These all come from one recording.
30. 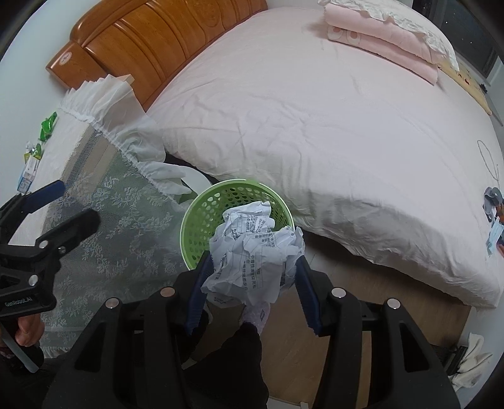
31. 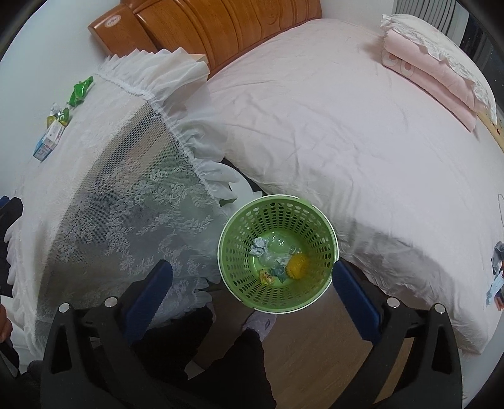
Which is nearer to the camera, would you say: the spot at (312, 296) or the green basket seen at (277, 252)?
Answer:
The spot at (312, 296).
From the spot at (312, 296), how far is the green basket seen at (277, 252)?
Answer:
Around 11.2 inches.
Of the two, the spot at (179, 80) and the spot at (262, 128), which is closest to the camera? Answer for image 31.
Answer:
The spot at (179, 80).
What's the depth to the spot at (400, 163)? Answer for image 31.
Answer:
Around 17.7 inches.
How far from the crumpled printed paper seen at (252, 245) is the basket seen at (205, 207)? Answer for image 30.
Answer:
Around 16.6 inches.
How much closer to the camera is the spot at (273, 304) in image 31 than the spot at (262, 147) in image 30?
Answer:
4.3 inches.
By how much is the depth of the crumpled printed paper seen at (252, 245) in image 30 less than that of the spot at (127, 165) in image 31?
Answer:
5.6 inches.
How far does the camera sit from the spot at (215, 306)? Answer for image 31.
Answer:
Around 35.0 inches.
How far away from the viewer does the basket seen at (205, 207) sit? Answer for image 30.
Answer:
Around 19.5 inches.
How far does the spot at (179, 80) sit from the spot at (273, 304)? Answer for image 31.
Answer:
Around 18.0 inches.
